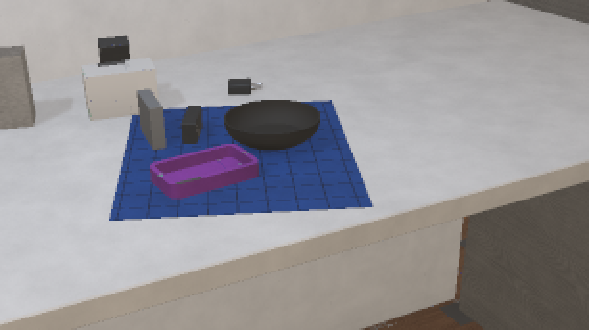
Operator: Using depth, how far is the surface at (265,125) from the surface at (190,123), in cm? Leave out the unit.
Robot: 10
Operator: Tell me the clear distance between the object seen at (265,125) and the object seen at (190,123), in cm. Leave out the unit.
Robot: 4
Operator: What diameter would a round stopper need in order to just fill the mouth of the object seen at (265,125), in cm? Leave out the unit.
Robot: 11
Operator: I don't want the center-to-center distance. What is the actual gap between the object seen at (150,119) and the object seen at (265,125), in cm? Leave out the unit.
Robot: 7
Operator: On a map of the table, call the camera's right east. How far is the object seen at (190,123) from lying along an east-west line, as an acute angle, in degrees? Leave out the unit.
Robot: 89
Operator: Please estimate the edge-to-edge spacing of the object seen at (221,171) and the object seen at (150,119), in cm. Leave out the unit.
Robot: 7
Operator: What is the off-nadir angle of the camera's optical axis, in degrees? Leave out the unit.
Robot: 65
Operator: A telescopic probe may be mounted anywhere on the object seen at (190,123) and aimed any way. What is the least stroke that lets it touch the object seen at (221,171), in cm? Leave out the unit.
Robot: 6
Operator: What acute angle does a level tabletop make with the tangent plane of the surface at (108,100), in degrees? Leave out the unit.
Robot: 90
